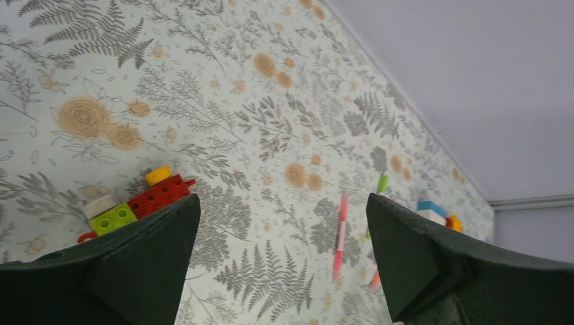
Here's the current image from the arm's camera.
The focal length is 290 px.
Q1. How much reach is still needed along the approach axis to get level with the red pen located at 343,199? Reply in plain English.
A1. The along-axis distance from the fingertips to the red pen located at 343,199 works out to 0.20 m.

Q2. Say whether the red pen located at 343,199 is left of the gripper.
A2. No.

